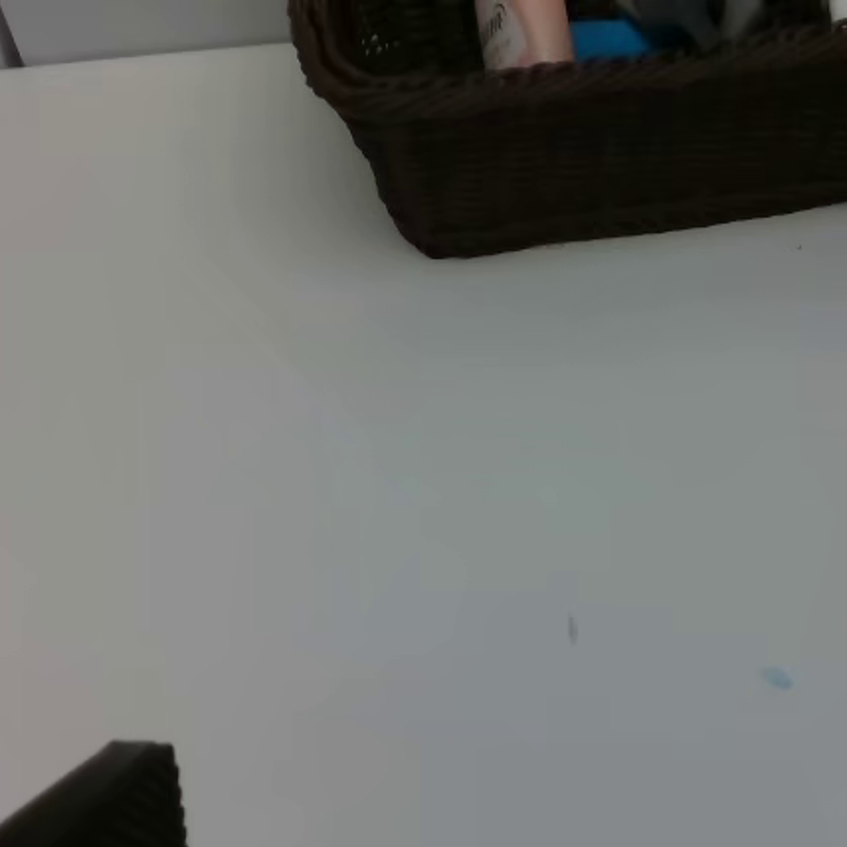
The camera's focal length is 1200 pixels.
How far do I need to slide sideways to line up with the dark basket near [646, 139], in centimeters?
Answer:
3.6cm to the right or so.
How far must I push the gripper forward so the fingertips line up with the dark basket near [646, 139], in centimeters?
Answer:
Something like 41.4cm.
